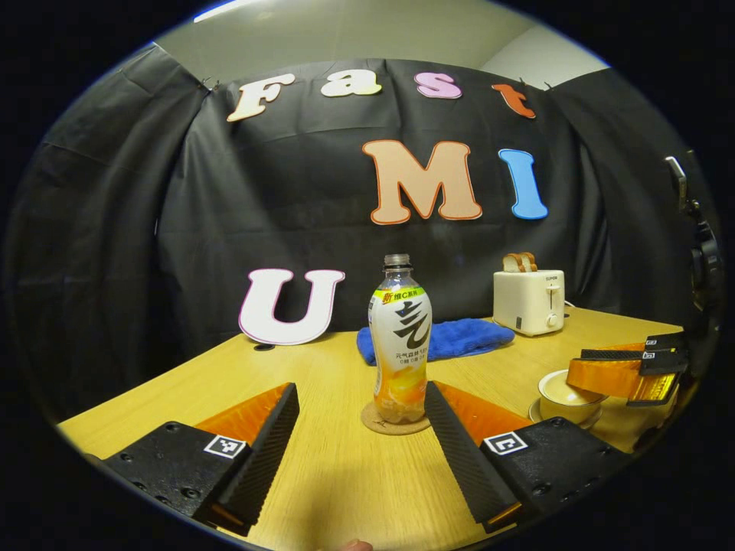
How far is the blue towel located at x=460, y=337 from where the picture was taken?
About 468mm

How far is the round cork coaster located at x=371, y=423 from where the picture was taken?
About 233mm

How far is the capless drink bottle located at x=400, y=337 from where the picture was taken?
About 207mm

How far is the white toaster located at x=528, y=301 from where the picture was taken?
About 459mm

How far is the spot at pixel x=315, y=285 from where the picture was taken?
About 754mm

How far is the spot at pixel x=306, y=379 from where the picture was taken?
About 380mm

